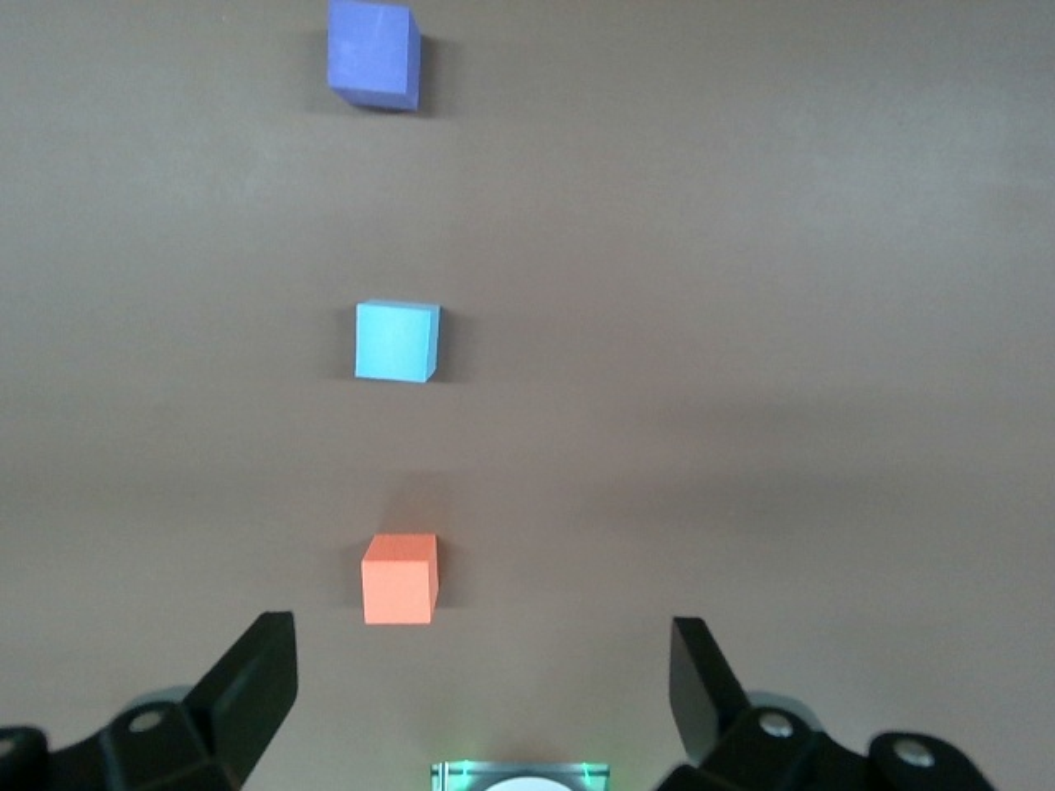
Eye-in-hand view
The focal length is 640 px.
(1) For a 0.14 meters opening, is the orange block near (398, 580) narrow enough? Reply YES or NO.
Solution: YES
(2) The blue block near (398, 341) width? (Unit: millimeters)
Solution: 67 millimeters
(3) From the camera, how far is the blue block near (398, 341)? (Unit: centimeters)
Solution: 52.5 centimeters
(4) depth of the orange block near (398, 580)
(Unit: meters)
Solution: 0.575 meters
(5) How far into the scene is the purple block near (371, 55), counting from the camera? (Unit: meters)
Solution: 0.476 meters
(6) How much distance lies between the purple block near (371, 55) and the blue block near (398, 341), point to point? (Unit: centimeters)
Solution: 21.8 centimeters
